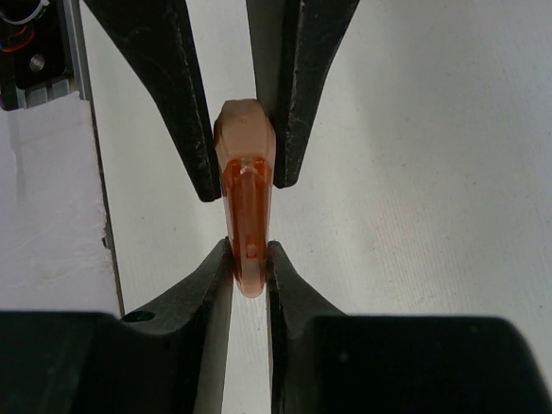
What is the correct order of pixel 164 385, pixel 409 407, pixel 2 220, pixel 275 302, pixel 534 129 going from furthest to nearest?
pixel 2 220 > pixel 534 129 > pixel 275 302 > pixel 164 385 > pixel 409 407

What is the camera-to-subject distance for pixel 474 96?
1.046 feet

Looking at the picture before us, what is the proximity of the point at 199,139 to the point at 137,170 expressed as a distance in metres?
0.320

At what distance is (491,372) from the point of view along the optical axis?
0.103 feet

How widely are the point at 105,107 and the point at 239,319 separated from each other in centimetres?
26.3

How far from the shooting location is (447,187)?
317mm

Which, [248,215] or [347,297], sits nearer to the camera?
[248,215]

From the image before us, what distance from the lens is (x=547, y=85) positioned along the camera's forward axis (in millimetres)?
309

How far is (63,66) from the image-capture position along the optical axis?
1.319ft

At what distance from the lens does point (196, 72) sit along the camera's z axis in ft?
0.233

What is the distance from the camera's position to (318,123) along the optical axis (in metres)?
0.344

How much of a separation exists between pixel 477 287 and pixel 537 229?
0.218 feet

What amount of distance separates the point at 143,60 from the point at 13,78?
47.2 centimetres

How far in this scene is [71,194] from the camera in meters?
0.390

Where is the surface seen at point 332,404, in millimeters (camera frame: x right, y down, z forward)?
(5, 16, 30)

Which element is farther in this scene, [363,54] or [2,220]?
[2,220]

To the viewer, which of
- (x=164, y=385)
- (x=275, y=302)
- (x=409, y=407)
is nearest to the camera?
(x=409, y=407)

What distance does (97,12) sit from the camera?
0.057 m

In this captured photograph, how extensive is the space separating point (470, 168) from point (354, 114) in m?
0.108

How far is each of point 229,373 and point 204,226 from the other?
0.139 meters

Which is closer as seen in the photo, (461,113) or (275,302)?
(275,302)

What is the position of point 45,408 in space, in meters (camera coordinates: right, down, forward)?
(-0.019, 0.016, 0.029)

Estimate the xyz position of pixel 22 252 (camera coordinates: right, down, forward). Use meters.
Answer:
(-0.280, 0.051, 0.398)
